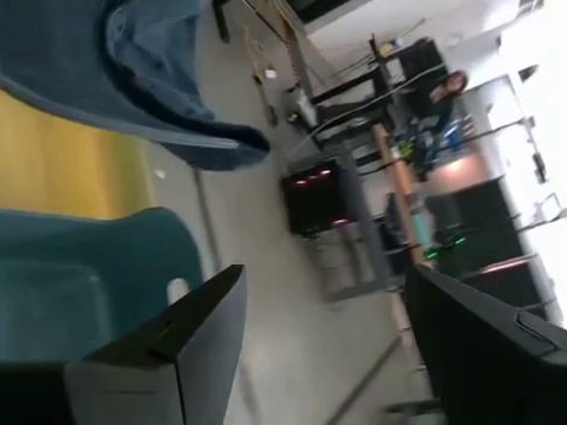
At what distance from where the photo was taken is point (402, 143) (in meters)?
3.098

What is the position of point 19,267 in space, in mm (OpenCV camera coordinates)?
(-227, 47, 334)

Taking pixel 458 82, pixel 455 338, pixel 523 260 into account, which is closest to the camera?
pixel 455 338

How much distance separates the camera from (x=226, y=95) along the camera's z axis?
276.9 cm

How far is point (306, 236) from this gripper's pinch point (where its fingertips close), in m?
2.950

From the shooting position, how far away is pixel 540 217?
3.854m

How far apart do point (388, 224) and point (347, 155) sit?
644 mm

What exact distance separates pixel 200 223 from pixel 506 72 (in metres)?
4.189

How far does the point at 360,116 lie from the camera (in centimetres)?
356.6

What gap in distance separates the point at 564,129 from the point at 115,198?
4.799m

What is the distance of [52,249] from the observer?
34.9 centimetres

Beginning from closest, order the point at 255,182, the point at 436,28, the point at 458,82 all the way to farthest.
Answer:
the point at 255,182
the point at 458,82
the point at 436,28

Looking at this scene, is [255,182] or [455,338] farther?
[255,182]

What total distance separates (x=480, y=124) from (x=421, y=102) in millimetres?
1501

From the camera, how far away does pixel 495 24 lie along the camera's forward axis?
15.164 ft

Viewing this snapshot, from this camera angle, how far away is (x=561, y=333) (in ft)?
0.211

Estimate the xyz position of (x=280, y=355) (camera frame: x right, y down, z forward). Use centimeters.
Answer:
(-1.5, 84.1, 223.7)

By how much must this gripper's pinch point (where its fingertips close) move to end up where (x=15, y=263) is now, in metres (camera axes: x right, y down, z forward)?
(-0.243, 0.025, 0.223)

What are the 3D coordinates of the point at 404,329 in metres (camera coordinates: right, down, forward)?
(1.528, 1.479, 4.752)

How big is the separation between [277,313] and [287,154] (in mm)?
1555

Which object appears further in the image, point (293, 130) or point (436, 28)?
point (436, 28)

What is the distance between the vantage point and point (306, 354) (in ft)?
8.203

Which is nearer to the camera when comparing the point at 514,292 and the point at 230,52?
the point at 230,52

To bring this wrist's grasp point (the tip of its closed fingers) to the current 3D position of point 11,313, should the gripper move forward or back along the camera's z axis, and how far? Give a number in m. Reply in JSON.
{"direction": "forward", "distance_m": 0.209}

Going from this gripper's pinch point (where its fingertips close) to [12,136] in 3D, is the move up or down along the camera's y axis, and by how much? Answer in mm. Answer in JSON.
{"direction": "up", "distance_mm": 91}

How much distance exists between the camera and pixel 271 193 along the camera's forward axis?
2.886 meters

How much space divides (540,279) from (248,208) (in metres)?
3.305
